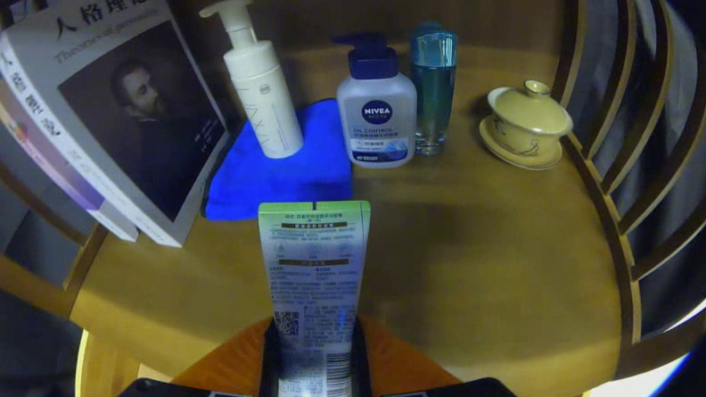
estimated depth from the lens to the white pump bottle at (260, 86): 21 cm.
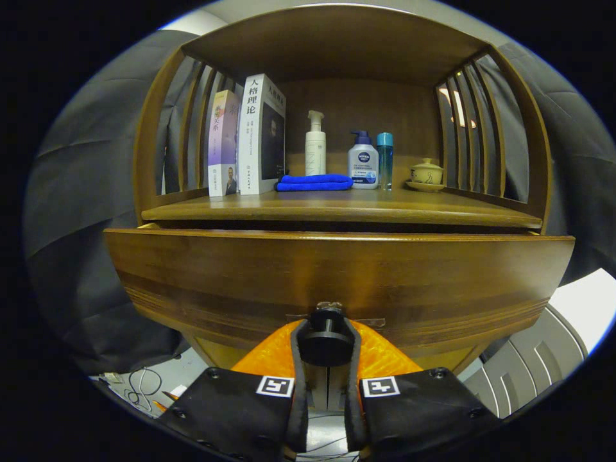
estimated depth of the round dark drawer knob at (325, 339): 11 cm.
